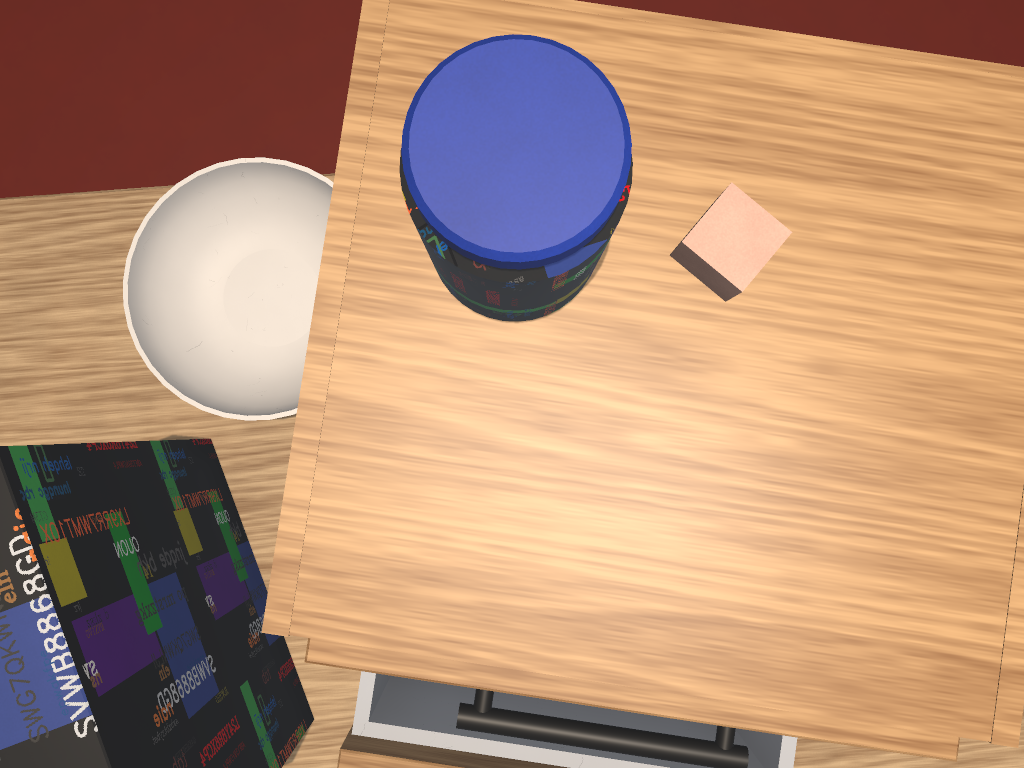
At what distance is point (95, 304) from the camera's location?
2.217 ft

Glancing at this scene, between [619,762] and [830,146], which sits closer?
[830,146]

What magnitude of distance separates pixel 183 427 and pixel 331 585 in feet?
1.16

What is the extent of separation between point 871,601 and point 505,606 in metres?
0.13

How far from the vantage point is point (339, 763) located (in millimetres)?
516

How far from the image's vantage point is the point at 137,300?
0.64 m

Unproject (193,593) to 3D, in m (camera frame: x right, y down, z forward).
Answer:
(-0.170, 0.112, 0.536)

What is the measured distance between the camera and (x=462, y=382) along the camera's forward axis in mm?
361

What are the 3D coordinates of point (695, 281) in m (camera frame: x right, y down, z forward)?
(0.066, -0.037, 0.363)

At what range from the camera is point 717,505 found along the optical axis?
14.16 inches

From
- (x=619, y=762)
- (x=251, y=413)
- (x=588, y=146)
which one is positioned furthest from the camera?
(x=251, y=413)

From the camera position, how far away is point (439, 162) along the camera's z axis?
24.2 cm

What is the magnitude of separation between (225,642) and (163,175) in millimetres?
1157

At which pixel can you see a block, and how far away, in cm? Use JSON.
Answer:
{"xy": [730, 243], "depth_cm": 33.7}

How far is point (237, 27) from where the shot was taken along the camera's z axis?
61.24 inches

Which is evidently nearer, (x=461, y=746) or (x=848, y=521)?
(x=848, y=521)

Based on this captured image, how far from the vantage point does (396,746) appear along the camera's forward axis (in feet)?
1.75

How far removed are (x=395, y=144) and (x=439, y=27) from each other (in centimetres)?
4.6
